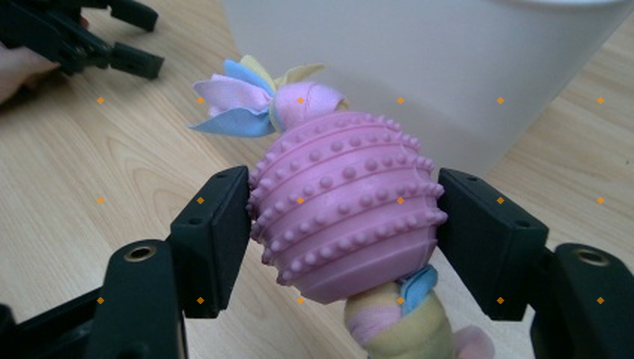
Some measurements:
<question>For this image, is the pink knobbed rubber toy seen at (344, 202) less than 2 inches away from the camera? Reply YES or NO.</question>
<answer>NO.</answer>
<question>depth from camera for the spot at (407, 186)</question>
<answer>3.1 inches from the camera.</answer>
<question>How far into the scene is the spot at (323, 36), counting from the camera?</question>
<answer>I'd estimate 7.0 inches.</answer>
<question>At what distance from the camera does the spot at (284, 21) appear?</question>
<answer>7.7 inches, roughly.</answer>
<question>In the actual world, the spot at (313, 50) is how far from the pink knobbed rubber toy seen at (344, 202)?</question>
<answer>Somewhere around 5.7 inches.</answer>
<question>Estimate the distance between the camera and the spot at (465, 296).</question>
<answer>Close to 7.7 inches.</answer>
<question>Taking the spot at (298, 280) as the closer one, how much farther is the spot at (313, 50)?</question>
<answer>Close to 4.5 inches.</answer>
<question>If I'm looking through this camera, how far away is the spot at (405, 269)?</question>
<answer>It's about 3.1 inches away.</answer>
